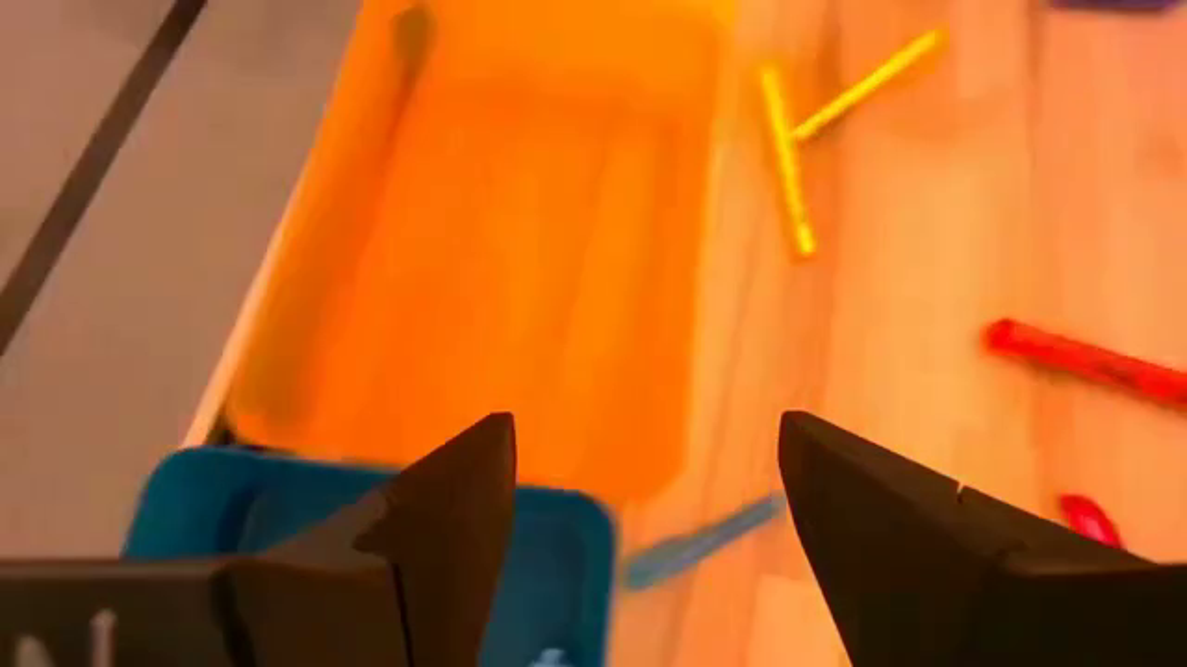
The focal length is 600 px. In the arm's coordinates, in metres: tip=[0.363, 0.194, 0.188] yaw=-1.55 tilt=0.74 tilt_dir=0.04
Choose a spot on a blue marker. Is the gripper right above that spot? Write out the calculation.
Blue marker: pixel (664, 558)
Spot straight below the gripper: (629, 533)
Offset right in the picture ≈ 0.017 m
Offset up in the picture ≈ -0.012 m
Picture right, in the arm's axes = (cos(yaw), sin(yaw)) = (cos(-1.55), sin(-1.55)) = (0.021, -1.000)
Picture up, in the arm's axes = (-sin(yaw), cos(yaw)) = (1.000, 0.021)
Move = offset right * picture right + offset up * picture up = 0.017 * (0.021, -1.000) + (-0.012) * (1.000, 0.021) = (-0.012, -0.017) m
New position = tip + move = (0.363, 0.194) + (-0.012, -0.017) = (0.351, 0.177) m
Length of the move = sqrt((-0.012)^2 + (-0.017)^2) = 0.021 m
Lined up (within 0.02 m)? 0.021 >= 0.02, so no
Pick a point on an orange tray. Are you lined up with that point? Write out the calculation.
Orange tray: pixel (485, 278)
Spot straight below the gripper: (629, 533)
Offset right in the picture ≈ -0.077 m
Offset up in the picture ≈ 0.133 m
Picture right, in the arm's axes = (cos(yaw), sin(yaw)) = (cos(-1.55), sin(-1.55)) = (0.021, -1.000)
Picture up, in the arm's axes = (-sin(yaw), cos(yaw)) = (1.000, 0.021)
Move = offset right * picture right + offset up * picture up = -0.077 * (0.021, -1.000) + 0.133 * (1.000, 0.021) = (0.131, 0.080) m
New position = tip + move = (0.363, 0.194) + (0.131, 0.080) = (0.494, 0.274) m
Length of the move = sqrt(0.131^2 + 0.080^2) = 0.153 m
Lined up (within 0.02 m)? 0.153 >= 0.02, so no
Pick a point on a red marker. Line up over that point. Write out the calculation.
Red marker: pixel (1015, 339)
Spot straight below the gripper: (629, 533)
Offset right in the picture ≈ 0.206 m
Offset up in the picture ≈ 0.096 m
Picture right, in the arm's axes = (cos(yaw), sin(yaw)) = (cos(-1.55), sin(-1.55)) = (0.021, -1.000)
Picture up, in the arm's axes = (-sin(yaw), cos(yaw)) = (1.000, 0.021)
Move = offset right * picture right + offset up * picture up = 0.206 * (0.021, -1.000) + 0.096 * (1.000, 0.021) = (0.100, -0.204) m
New position = tip + move = (0.363, 0.194) + (0.100, -0.204) = (0.463, -0.010) m
Length of the move = sqrt(0.100^2 + (-0.204)^2) = 0.227 m
Lined up to begin with (within 0.02 m)? 0.227 >= 0.02, so no
